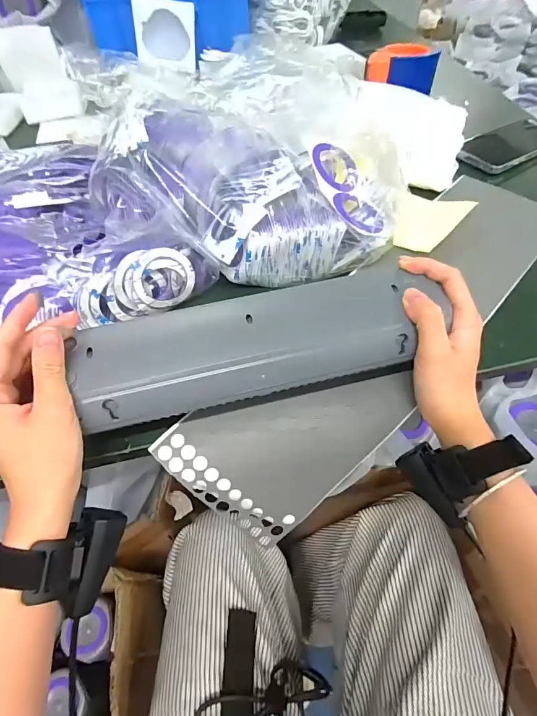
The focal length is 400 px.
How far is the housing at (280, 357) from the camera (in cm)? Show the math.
Edges: (69, 386), (449, 306)
Real size ~ 30.2 cm
Size in pixels = sqrt((449 - 69)**2 + (386 - 306)**2) = 388 px
Depth = focal length * real size / size in pixels = 400 * 30.2 / 388 = 31.1 cm
